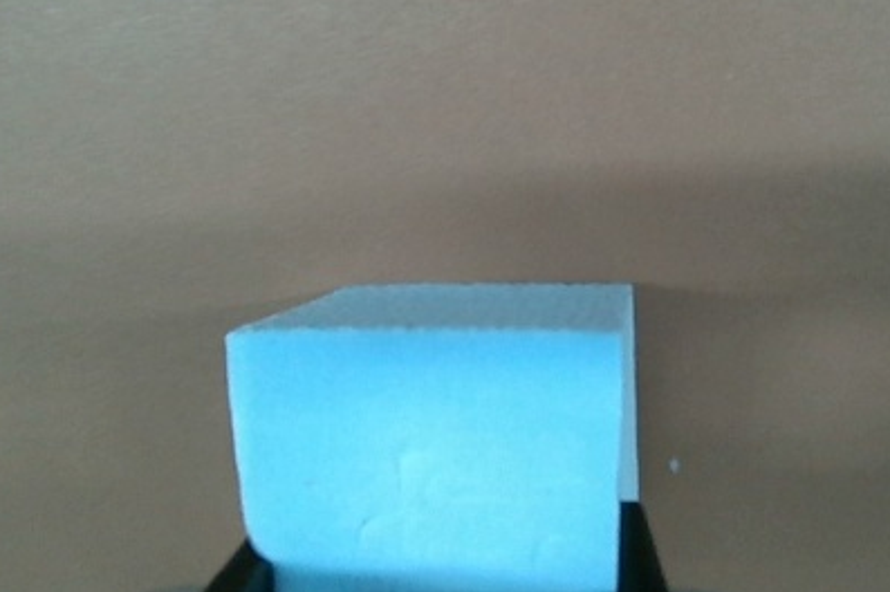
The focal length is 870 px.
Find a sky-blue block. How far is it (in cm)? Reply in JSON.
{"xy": [436, 456], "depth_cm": 12.5}
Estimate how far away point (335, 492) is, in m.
0.13
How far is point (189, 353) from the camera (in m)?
0.19
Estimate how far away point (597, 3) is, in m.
0.17
